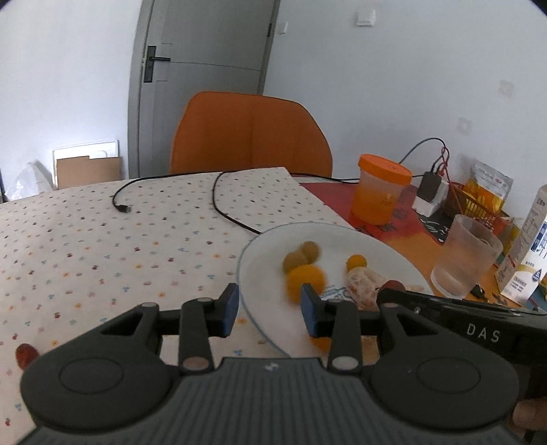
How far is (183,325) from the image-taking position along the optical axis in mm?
80

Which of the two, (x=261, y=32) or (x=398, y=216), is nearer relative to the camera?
(x=398, y=216)

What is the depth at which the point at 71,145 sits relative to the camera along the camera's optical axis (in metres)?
1.144

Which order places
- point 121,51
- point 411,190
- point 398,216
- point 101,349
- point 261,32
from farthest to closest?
point 261,32
point 121,51
point 411,190
point 398,216
point 101,349

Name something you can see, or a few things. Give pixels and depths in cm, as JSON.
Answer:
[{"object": "orange chair", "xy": [249, 133], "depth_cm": 69.4}, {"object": "round white plate", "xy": [342, 239], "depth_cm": 30.8}]

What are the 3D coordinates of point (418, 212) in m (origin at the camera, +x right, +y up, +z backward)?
(0.350, 0.041, -0.542)

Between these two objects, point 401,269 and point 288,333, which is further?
point 401,269

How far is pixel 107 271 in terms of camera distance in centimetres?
22.7

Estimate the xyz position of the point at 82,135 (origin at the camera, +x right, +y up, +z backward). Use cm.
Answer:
(-115.2, 57.2, -115.4)

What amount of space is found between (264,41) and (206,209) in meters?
1.575

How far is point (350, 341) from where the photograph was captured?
0.071 metres

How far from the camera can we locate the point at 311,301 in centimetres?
11.4

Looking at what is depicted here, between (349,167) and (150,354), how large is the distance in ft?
3.634

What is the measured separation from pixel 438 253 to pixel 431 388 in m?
0.448

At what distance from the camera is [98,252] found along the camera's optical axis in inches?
9.69

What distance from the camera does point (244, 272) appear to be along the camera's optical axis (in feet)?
0.721

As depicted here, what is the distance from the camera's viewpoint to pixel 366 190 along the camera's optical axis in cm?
41.8

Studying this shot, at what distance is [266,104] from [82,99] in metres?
1.219
